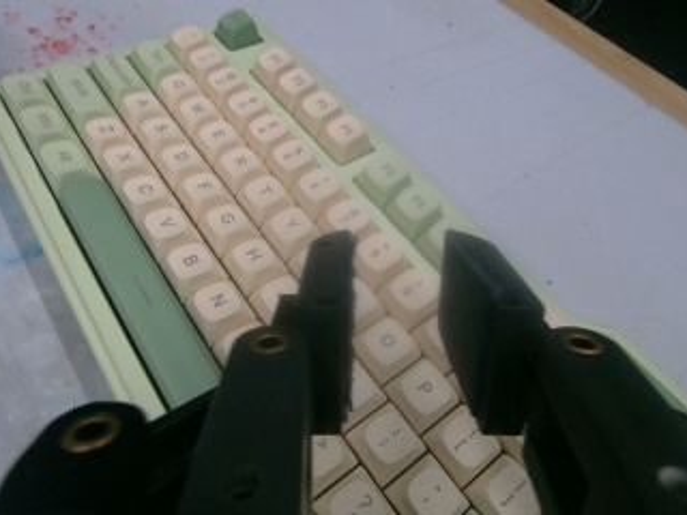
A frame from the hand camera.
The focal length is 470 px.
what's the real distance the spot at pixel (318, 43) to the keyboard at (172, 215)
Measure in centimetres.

Somewhere around 19.2 centimetres.

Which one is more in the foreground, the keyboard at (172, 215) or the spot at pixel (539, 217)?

The keyboard at (172, 215) is closer.

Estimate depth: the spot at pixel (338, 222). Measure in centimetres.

It's roughly 17.5 centimetres from the lens.

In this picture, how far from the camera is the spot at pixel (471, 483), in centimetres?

13.1 centimetres.

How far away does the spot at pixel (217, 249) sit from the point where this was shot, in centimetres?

Approximately 16.9 centimetres.

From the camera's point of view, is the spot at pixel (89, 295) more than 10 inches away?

nope

